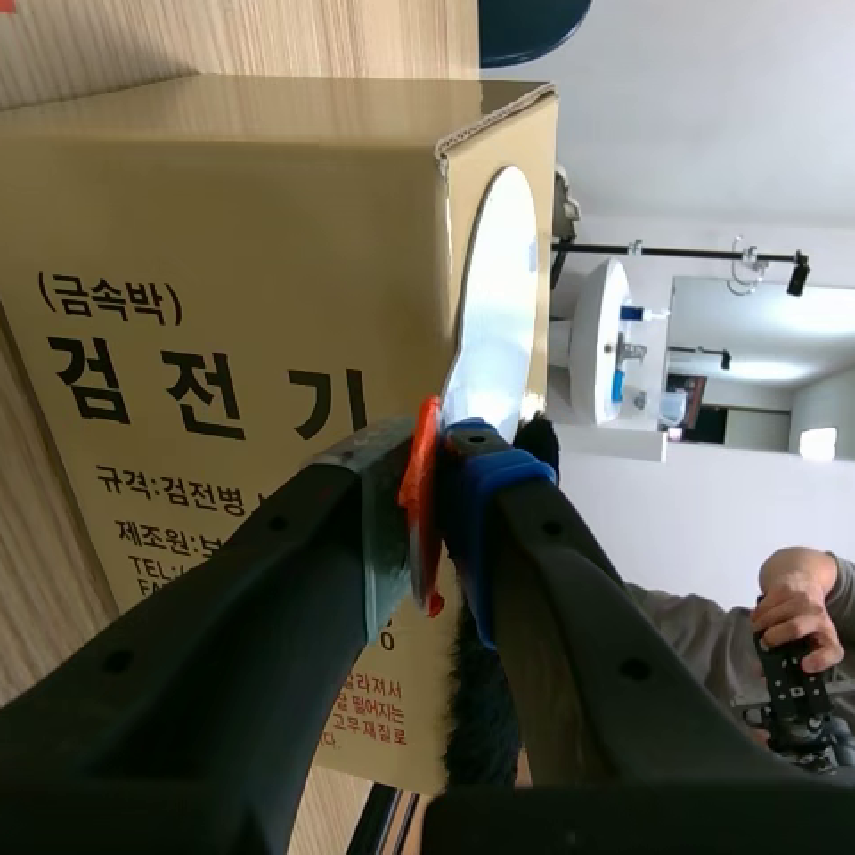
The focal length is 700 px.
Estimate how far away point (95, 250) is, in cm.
13.0
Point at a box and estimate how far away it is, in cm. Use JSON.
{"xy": [227, 257], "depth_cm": 12.3}
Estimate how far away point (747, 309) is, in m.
2.46
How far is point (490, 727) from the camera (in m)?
0.17
